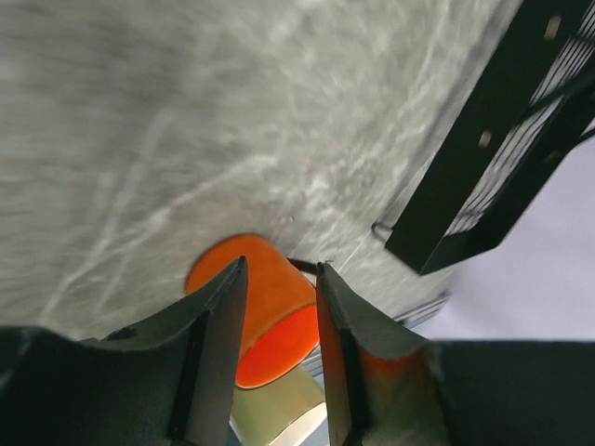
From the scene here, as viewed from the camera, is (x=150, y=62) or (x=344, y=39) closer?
(x=150, y=62)

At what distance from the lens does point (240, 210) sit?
0.276 m

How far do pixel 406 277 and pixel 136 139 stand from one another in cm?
51.7

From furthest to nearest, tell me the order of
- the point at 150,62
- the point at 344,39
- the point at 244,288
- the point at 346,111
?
1. the point at 346,111
2. the point at 344,39
3. the point at 150,62
4. the point at 244,288

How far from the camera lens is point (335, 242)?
1.295 ft

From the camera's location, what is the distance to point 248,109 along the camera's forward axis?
227mm

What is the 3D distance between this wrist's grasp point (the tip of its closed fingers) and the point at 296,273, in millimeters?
124

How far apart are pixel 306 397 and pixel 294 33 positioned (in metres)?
0.272

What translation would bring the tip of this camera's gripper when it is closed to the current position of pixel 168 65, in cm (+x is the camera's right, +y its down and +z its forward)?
(-5.9, -9.9, 3.3)

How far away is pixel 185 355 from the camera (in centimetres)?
7.0

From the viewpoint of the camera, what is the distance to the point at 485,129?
0.323 metres

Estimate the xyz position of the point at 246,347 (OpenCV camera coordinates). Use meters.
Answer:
(-0.031, 0.077, 0.227)

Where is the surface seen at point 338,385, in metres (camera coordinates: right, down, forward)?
(0.009, 0.034, 0.076)

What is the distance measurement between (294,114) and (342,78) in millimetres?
46

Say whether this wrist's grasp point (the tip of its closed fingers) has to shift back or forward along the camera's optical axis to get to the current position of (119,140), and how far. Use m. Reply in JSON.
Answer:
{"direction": "forward", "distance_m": 0.041}

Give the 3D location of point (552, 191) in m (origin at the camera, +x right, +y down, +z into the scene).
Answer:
(0.512, -0.067, 0.718)

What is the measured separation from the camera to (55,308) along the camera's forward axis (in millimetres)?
226

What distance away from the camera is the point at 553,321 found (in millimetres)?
731

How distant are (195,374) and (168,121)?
0.527ft

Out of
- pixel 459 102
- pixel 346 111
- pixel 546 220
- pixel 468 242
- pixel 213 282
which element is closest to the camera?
pixel 213 282

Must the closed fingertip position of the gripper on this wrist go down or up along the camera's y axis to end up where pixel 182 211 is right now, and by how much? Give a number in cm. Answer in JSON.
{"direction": "up", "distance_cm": 2.7}

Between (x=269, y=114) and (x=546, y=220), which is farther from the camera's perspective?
(x=546, y=220)

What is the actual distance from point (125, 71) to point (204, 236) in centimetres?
12.7

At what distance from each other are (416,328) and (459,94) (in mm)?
660

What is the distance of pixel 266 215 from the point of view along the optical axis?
0.297 meters

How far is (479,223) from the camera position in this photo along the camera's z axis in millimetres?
601

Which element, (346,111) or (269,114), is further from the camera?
(346,111)
